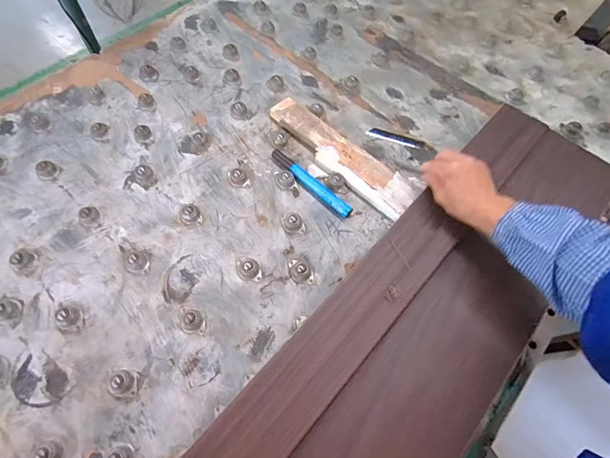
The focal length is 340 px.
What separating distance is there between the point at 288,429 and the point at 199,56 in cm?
66.9

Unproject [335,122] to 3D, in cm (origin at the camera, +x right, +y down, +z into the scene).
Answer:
(5.6, -19.4, 62.4)

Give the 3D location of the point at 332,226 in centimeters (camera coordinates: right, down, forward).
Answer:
(4.3, -0.4, 52.8)

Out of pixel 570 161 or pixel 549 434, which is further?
pixel 549 434

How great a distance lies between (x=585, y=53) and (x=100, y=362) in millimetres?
1088

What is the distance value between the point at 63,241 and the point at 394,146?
21.38 inches

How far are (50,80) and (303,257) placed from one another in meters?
0.593

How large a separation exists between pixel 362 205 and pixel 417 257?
0.133m

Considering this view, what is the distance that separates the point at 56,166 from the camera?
0.554 metres

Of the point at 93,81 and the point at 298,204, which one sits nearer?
the point at 298,204

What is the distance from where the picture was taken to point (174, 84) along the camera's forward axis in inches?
25.54

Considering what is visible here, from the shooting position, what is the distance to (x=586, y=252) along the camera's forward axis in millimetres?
339

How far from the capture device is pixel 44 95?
0.627 m

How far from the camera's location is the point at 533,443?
1.010 m

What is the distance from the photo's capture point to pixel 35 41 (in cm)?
196.9

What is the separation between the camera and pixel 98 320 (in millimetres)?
455

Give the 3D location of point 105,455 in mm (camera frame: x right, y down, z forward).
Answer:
(-226, 255, 388)

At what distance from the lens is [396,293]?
1.401 ft

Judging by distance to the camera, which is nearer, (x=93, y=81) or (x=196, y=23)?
(x=93, y=81)

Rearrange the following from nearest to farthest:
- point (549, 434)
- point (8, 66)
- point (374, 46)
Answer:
point (374, 46) < point (549, 434) < point (8, 66)

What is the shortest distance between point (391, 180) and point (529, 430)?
97.0cm

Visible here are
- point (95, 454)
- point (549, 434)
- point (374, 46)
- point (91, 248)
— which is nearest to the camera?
point (95, 454)

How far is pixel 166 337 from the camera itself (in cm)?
44.9
